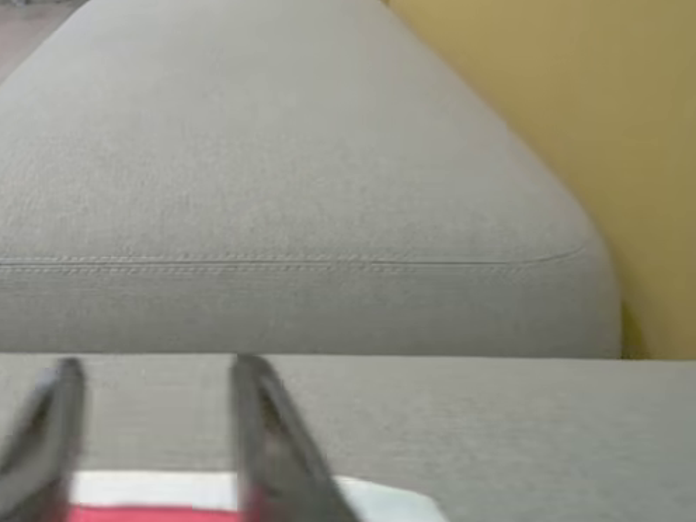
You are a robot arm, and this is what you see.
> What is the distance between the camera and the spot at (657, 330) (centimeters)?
It's roughly 54.9 centimeters from the lens.
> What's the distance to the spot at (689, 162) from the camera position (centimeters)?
Roughly 53.2 centimeters from the viewpoint.
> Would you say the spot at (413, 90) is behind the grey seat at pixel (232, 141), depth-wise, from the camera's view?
Yes.
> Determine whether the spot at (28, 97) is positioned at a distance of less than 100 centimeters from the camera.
Yes.
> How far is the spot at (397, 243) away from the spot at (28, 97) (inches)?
About 16.3 inches, straight-line.
